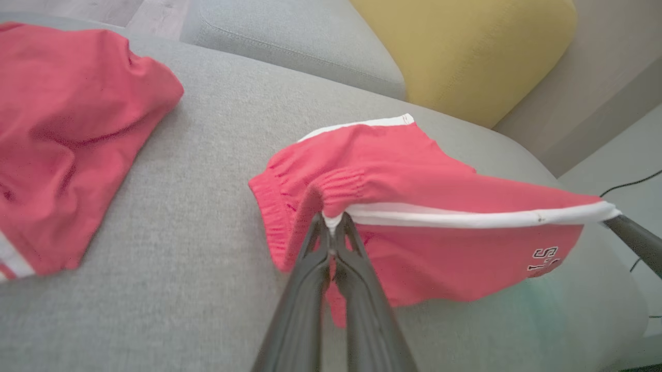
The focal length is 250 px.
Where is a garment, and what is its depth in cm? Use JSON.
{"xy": [407, 205], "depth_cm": 13.6}
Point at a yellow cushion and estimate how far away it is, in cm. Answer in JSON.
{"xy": [477, 49], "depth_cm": 59.3}
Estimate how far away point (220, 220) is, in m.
0.19
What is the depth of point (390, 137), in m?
0.34
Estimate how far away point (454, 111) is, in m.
0.71
